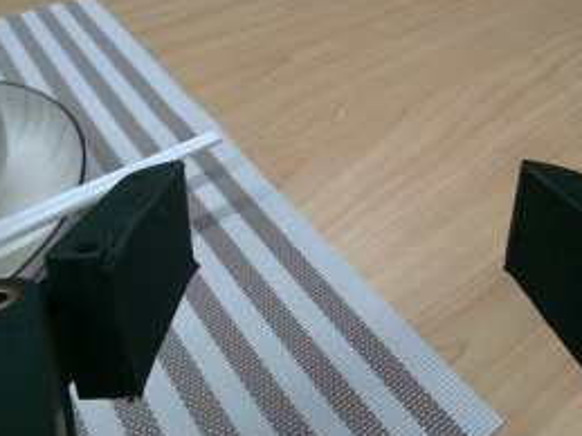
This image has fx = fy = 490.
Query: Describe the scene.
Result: A striped placemat lies on a light wood-grain surface. At the left, a pale bowl with a dark rim is partly in view, with a thin white stick-like object extending across it. Two dark gripper fingers are in the foreground, one on each side.
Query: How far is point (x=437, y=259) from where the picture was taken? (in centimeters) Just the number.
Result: 23.4
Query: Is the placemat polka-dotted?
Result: No, it's striped.
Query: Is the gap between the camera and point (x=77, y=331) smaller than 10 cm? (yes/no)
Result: yes
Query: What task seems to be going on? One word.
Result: Grasping
